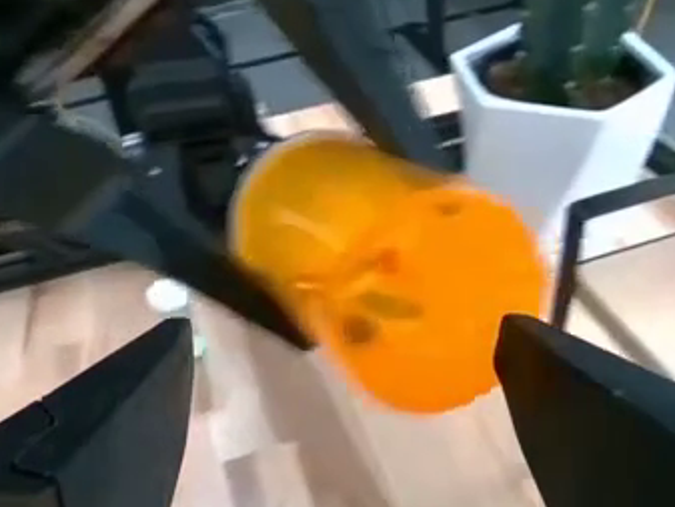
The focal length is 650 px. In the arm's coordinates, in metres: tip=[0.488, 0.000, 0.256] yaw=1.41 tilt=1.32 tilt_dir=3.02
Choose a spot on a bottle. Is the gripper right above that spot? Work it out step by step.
Bottle: pixel (393, 273)
Where the gripper would land: below the picture
Offset right in the picture ≈ 0.009 m
Offset up in the picture ≈ 0.020 m
Picture right, in the arm's axes = (cos(yaw), sin(yaw)) = (cos(1.41), sin(1.41)) = (0.160, 0.987)
Picture up, in the arm's axes = (-sin(yaw), cos(yaw)) = (-0.987, 0.160)
Move = offset right * picture right + offset up * picture up = 0.009 * (0.160, 0.987) + 0.020 * (-0.987, 0.160) = (-0.018, 0.012) m
New position = tip + move = (0.488, 0.000) + (-0.018, 0.012) = (0.470, 0.012) m
Distance to move = sqrt((-0.018)^2 + 0.012^2) = 0.022 m
Lined up (within 0.02 m)? 0.022 >= 0.02, so no
